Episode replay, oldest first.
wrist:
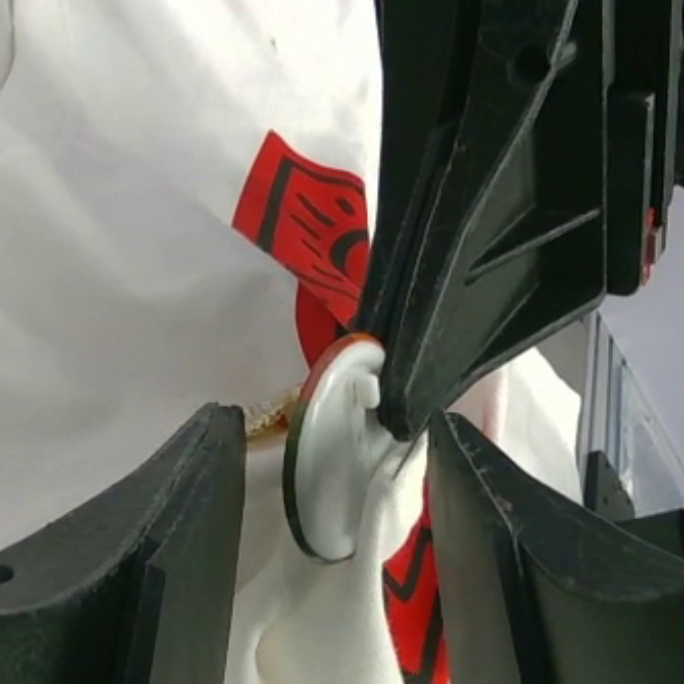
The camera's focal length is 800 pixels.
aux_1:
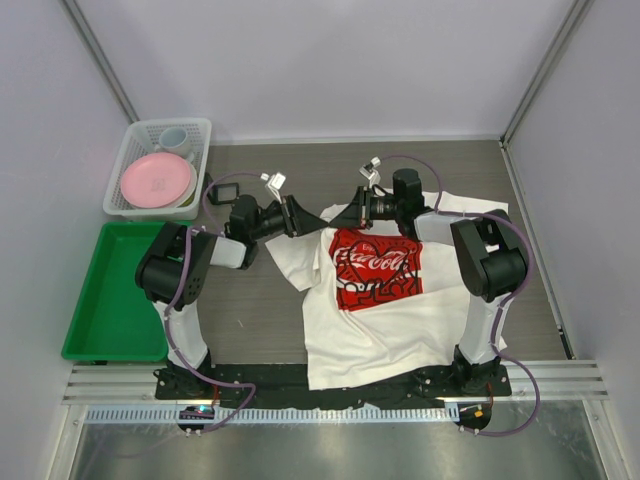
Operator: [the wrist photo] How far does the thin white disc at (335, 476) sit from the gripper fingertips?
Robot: Roughly 1.0 centimetres.
